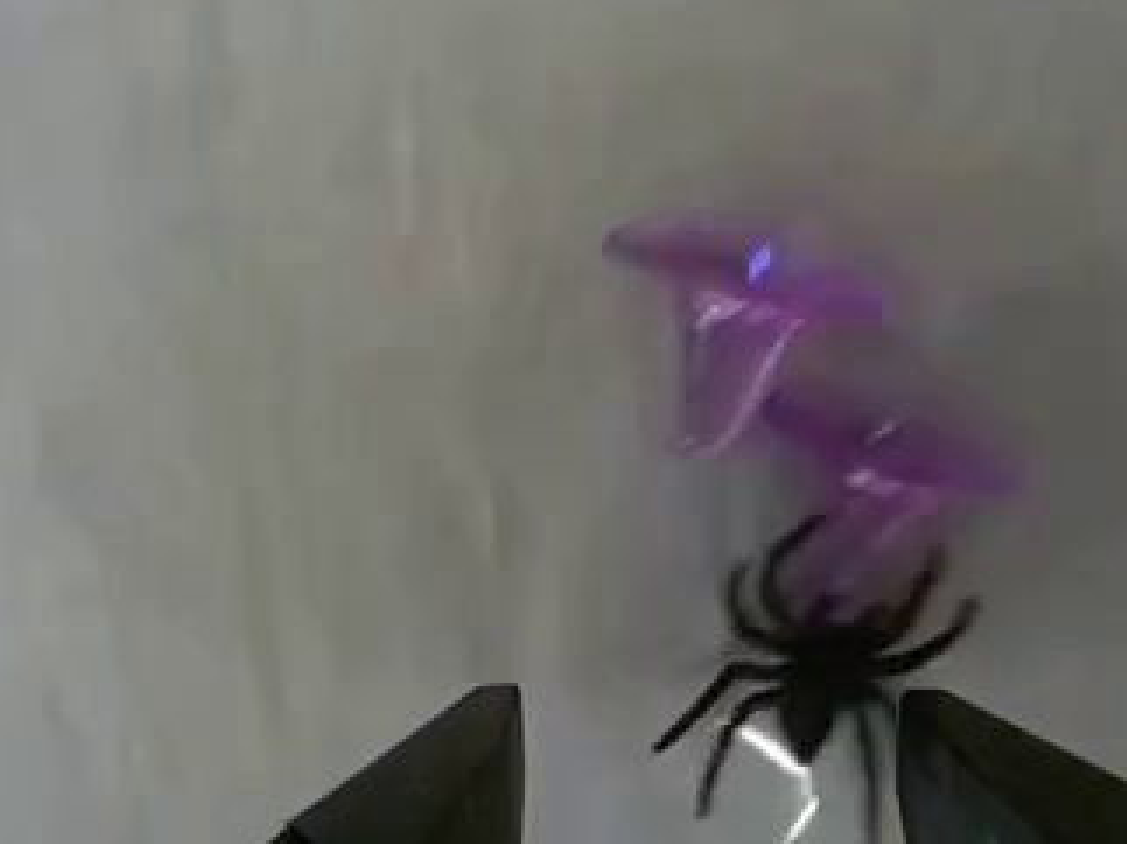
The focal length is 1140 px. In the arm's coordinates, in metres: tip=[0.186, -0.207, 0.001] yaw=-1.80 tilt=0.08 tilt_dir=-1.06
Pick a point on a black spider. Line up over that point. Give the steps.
Black spider: at (838, 663)
Going straight down, the gripper lands at: (704, 697)
Gap right in the image ≈ 0.014 m
Gap up in the image ≈ 0.003 m
Image right, in the arm's axes = (cos(yaw), sin(yaw)) = (cos(-1.80), sin(-1.80)) = (-0.227, -0.974)
Image up, in the arm's axes = (-sin(yaw), cos(yaw)) = (0.974, -0.227)
Move = gap right * image right + gap up * image up = 0.014 * (-0.227, -0.974) + 0.003 * (0.974, -0.227) = (0.000, -0.014) m
Target = tip + move = (0.186, -0.207) + (0.000, -0.014) = (0.186, -0.221) m
Length of the move = sqrt(0.000^2 + (-0.014)^2) = 0.014 m
Lined up already (within 0.02 m)? 0.014 < 0.02, so yes
